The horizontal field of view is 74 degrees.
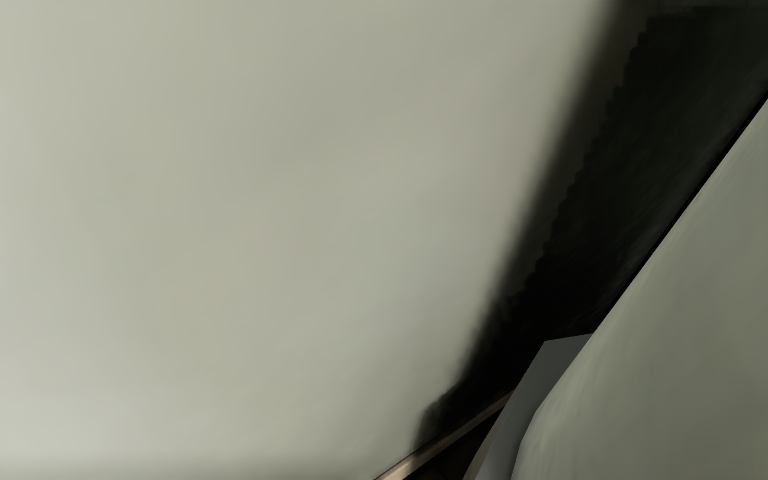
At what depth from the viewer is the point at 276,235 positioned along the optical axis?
10.74 inches

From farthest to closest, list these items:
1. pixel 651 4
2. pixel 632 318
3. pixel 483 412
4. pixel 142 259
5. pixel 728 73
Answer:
pixel 483 412, pixel 728 73, pixel 651 4, pixel 632 318, pixel 142 259

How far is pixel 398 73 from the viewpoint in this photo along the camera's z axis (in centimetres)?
24.4

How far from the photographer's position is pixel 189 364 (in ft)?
1.006

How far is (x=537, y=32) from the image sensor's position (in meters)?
0.285

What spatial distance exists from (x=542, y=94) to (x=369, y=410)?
38.6 cm

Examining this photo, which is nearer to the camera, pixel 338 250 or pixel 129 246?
pixel 129 246

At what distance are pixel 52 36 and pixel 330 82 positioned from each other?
10.5cm

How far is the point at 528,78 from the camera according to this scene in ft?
1.018

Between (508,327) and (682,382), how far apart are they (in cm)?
44.8

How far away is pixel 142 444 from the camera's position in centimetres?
33.7

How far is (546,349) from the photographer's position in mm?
600

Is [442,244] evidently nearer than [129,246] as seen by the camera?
No

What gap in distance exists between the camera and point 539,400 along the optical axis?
55.9 cm

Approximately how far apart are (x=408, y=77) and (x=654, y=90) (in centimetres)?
28.4

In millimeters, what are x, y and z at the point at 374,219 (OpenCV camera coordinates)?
(-6, -13, 317)

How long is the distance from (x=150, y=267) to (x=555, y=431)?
1.023ft

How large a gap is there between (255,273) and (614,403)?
0.708 ft

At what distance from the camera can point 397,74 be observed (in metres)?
0.244

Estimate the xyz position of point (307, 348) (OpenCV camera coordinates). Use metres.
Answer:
(-0.057, 0.081, 0.381)

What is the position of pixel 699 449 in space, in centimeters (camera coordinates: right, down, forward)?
(12.7, 8.5, 20.6)

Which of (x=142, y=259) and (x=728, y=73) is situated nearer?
(x=142, y=259)

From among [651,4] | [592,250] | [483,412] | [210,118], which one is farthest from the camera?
[483,412]
